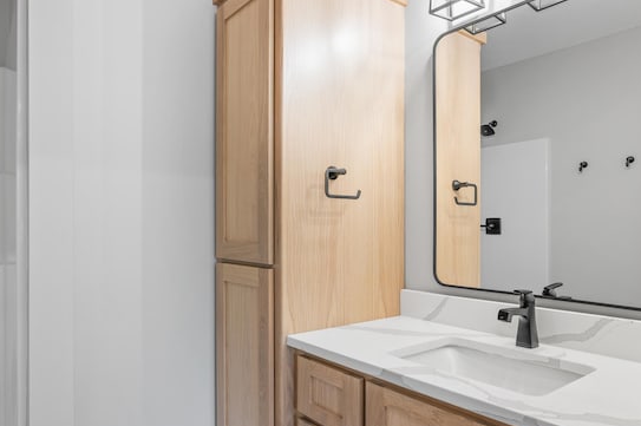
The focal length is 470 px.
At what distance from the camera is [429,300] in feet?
5.16

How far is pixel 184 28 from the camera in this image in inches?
65.7

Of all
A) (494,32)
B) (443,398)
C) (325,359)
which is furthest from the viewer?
(494,32)

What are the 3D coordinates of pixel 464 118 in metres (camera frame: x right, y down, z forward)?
(0.47, -0.30, 1.52)

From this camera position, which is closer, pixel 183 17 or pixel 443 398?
pixel 443 398

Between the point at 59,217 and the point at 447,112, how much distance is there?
4.16ft

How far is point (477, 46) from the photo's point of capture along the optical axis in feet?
4.91

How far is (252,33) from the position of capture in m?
1.50

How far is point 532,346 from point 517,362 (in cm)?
6

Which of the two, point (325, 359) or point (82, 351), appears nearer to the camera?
point (325, 359)

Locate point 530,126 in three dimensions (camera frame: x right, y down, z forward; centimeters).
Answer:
(60, -25, 134)

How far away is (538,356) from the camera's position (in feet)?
3.79

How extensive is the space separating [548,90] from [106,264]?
1.42 meters

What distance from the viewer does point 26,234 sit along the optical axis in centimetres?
138

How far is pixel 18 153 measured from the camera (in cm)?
140

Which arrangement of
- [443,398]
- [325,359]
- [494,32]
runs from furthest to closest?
[494,32], [325,359], [443,398]

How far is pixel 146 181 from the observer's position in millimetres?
1592

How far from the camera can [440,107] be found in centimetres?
160

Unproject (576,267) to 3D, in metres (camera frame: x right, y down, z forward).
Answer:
(0.68, 0.14, 1.24)

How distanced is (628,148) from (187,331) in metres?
1.44

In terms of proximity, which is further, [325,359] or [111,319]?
[111,319]

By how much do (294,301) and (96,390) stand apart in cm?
71

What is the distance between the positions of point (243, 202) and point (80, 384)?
0.76m
